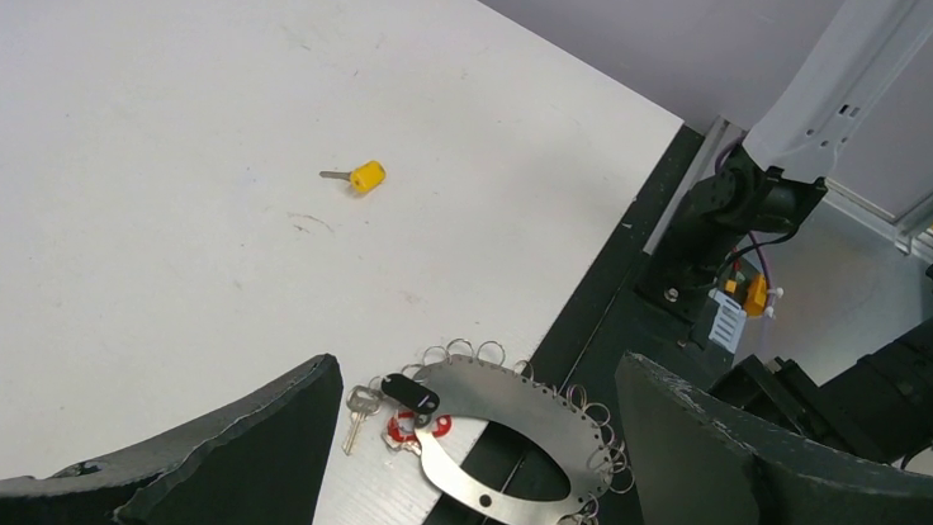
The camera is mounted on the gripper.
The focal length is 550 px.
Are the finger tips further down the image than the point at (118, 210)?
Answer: Yep.
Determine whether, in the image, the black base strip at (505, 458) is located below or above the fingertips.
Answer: Below.
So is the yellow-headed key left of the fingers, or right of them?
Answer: Left.
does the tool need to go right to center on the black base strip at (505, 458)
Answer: Yep.
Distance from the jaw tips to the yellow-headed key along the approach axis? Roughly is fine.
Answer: 34 centimetres.
